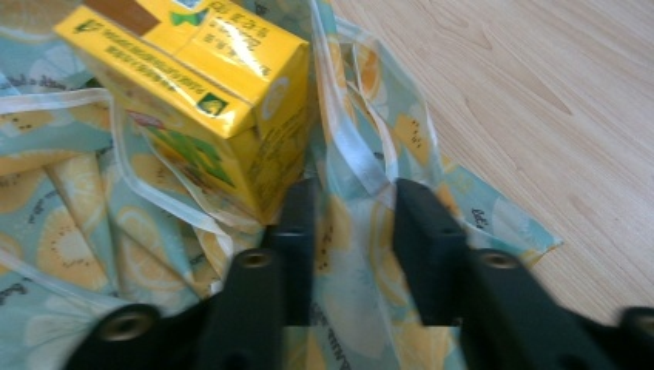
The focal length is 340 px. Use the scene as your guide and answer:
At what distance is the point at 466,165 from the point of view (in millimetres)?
210

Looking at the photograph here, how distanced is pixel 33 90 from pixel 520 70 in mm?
299

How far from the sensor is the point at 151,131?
0.448ft

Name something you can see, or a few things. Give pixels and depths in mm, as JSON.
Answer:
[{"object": "bag", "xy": [70, 232], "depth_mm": 168}, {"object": "carton", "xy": [192, 85], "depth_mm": 92}]

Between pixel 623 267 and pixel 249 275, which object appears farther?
pixel 623 267

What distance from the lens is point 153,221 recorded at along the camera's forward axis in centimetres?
16.8

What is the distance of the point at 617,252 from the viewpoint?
0.198m

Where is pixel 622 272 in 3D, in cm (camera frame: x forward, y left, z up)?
(19.4, -17.2, -5.1)

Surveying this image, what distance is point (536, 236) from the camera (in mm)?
163

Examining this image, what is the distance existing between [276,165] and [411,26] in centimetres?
17.3

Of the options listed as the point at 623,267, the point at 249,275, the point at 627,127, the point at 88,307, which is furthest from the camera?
the point at 627,127

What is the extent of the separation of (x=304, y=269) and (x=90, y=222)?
147 mm

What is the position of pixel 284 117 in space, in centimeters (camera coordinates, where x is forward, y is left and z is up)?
(12.0, 1.5, 2.4)

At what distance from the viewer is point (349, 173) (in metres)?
0.095

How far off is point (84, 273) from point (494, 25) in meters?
0.310

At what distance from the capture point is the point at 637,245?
0.200 metres

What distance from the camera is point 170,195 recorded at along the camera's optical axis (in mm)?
162

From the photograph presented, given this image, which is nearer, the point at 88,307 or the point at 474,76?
the point at 88,307
